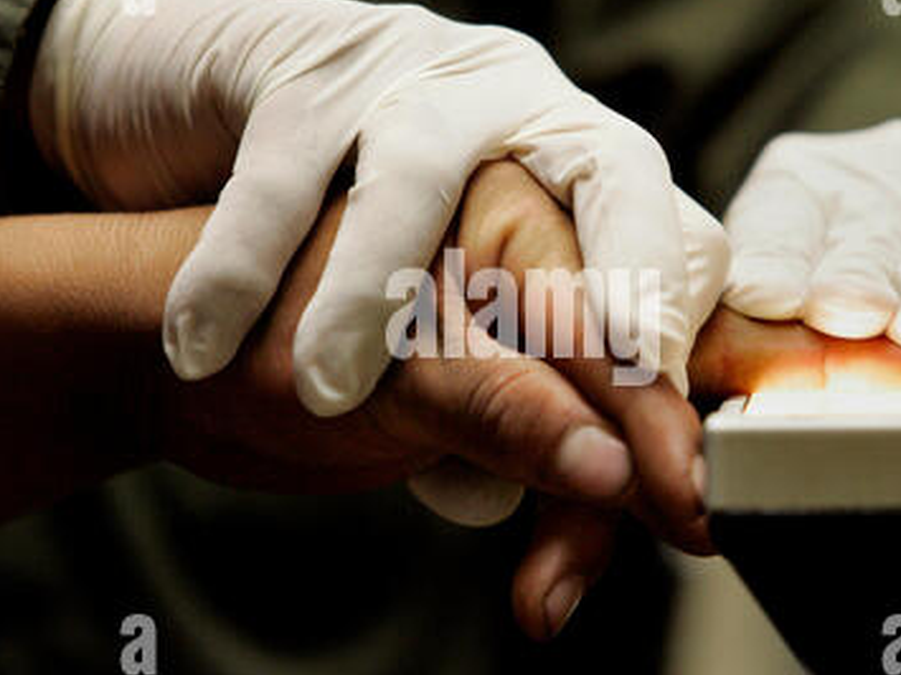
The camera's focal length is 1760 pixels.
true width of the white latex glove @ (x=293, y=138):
3.6 inches
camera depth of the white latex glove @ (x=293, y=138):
15.7 inches
